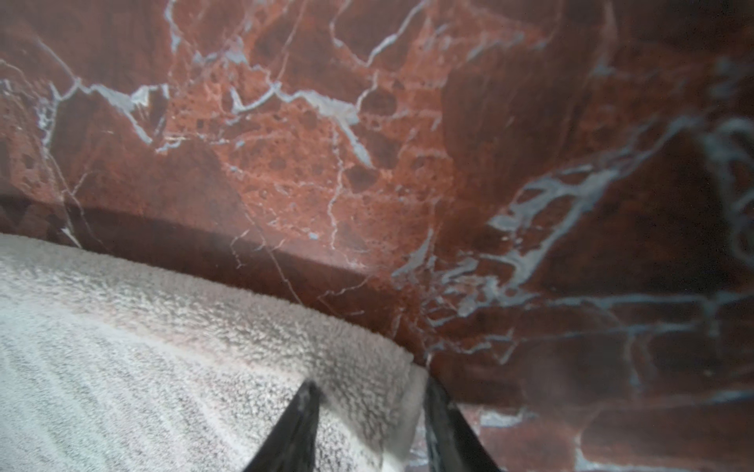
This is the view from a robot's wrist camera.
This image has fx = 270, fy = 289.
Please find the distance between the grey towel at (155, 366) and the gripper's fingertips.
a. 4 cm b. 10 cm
b
